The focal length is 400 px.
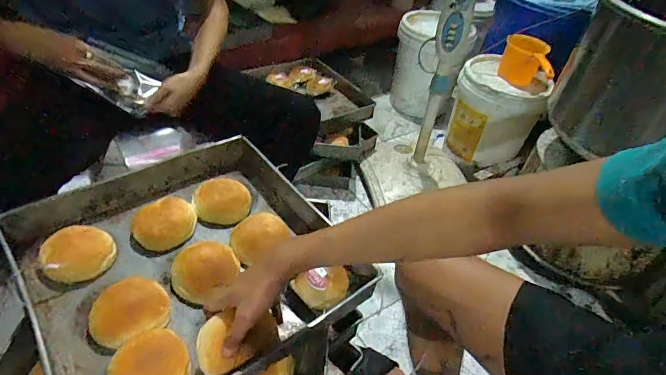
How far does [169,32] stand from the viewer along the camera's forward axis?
1031 millimetres

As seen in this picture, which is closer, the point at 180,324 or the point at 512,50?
the point at 180,324

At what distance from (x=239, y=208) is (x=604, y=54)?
89.3cm

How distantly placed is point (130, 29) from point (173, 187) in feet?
1.57

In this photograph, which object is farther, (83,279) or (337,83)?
(337,83)

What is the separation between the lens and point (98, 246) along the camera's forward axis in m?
0.63

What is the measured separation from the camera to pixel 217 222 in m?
0.71

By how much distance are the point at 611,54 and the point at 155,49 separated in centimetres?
109.7

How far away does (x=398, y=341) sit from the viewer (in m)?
1.06

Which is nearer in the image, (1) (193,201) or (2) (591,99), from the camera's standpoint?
(1) (193,201)

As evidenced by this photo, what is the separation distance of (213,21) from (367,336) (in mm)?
916

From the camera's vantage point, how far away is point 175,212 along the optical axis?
68.5cm

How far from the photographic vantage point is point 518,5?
1.53 m

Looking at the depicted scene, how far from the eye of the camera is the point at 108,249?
63.8 cm

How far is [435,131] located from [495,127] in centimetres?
34.2

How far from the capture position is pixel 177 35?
104.1 cm

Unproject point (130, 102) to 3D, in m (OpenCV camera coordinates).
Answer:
(-0.409, -0.173, 0.817)

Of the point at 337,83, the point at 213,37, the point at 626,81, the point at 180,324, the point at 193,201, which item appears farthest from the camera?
the point at 337,83

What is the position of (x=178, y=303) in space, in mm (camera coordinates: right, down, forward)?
(-228, 170, 595)

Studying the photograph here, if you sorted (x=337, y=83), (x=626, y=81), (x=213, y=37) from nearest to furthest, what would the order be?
1. (x=626, y=81)
2. (x=213, y=37)
3. (x=337, y=83)

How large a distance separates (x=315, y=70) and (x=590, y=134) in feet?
3.27

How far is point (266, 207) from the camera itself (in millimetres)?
764

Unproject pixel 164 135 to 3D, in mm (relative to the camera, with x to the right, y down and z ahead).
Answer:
(-435, -135, 1043)
